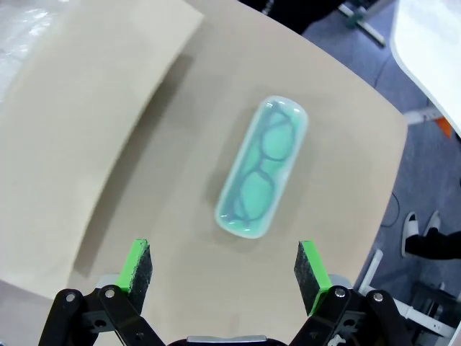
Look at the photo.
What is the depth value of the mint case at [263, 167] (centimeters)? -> It's 29.9 centimeters away.
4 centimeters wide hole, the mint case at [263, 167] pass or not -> No
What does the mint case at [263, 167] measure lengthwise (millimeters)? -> I make the mint case at [263, 167] about 174 millimeters.
